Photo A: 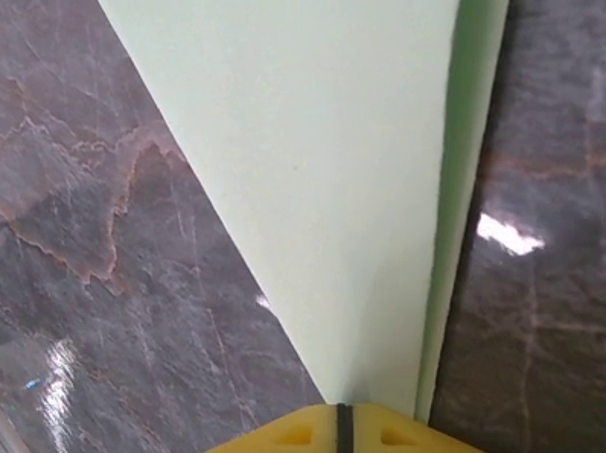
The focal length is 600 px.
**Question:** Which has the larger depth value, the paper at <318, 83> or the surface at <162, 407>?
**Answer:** surface at <162, 407>

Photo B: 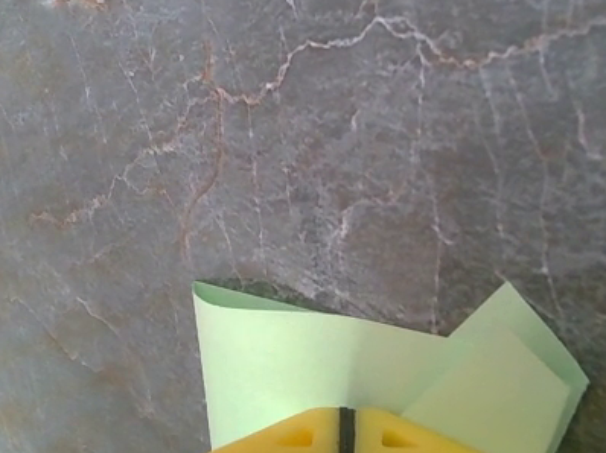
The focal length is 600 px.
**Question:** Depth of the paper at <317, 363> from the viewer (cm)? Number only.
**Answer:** 9.8

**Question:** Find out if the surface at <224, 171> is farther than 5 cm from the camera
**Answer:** yes

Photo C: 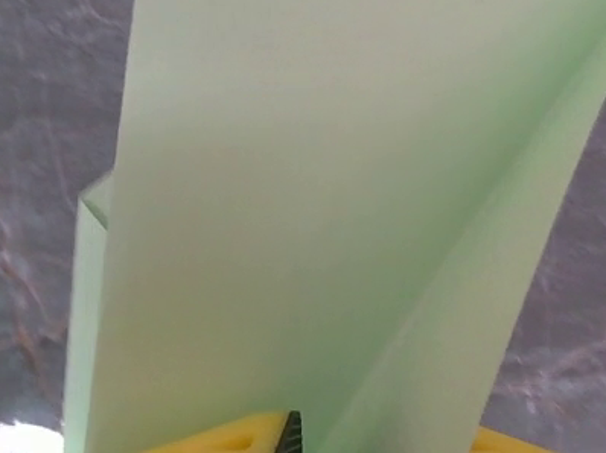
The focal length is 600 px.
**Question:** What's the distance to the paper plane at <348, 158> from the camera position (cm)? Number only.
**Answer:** 10.7

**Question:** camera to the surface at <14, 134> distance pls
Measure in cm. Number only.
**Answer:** 10.4

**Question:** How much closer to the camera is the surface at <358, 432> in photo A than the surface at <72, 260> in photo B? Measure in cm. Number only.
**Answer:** 8.9

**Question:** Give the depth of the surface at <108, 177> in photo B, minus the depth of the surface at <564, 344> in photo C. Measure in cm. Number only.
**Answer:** 2.5

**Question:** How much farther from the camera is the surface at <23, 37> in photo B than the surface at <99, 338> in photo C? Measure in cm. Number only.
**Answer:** 5.2

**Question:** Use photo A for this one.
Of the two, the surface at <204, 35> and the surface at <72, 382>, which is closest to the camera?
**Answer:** surface at <204, 35>

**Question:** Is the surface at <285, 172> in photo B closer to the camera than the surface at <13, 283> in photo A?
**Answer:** yes

